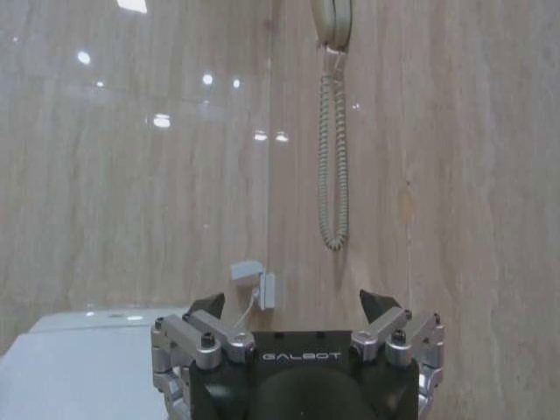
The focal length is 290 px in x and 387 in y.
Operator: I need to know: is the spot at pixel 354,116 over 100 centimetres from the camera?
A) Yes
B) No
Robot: B)
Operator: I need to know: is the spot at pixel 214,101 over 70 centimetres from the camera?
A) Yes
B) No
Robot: A)
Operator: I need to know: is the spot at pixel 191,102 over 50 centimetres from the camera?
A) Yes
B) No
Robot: A)
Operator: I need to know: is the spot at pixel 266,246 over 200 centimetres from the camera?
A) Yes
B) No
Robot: B)
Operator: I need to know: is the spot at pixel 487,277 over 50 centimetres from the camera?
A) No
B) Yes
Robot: A)
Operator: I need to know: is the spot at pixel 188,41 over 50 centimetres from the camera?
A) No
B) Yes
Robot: B)
